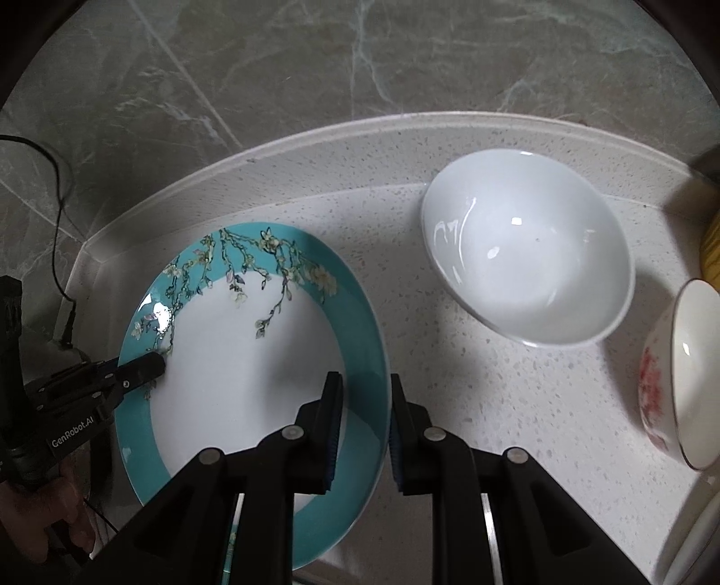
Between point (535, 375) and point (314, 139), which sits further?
point (314, 139)

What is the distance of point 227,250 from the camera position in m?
0.178

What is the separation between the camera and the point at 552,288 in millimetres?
160

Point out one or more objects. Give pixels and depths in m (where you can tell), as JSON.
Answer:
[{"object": "flowered bowl", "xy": [675, 378]}, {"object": "white bowl", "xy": [527, 257], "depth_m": 0.172}, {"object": "table", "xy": [450, 405], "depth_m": 0.162}]

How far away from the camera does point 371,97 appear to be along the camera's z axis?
0.539 ft

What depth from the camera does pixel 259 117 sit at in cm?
18.0

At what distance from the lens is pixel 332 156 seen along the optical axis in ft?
0.703

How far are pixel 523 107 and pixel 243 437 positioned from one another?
12.48 inches

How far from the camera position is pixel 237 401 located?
0.527 feet

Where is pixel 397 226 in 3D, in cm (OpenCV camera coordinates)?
(2.9, -7.1, 21.5)

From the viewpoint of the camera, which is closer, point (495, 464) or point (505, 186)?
point (495, 464)

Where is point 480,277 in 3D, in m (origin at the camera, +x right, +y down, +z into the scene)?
(0.081, -0.025, 0.176)

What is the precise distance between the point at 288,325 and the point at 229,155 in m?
0.190

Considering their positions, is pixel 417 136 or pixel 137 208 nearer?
pixel 417 136

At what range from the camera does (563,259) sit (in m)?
0.161

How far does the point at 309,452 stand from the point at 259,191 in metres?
0.263

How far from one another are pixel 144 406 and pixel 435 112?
0.989ft

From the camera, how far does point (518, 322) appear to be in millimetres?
157
